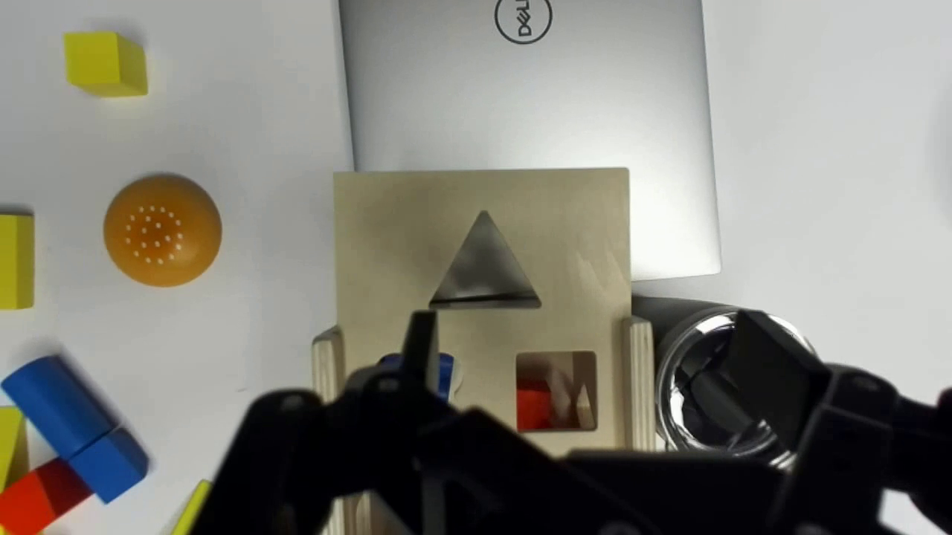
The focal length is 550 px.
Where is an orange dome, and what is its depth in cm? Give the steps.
Position in the image: (163, 220)
Endpoints: (162, 174), (162, 286)
Span in the image = 286 - 174 = 112 px
Physical span ~ 6.8 cm
Distance = focal length * physical span / span in the image = 550 * 6.8 / 112 = 33.4 cm
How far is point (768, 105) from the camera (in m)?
0.357
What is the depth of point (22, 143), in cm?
33.9
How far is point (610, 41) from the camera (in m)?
0.336
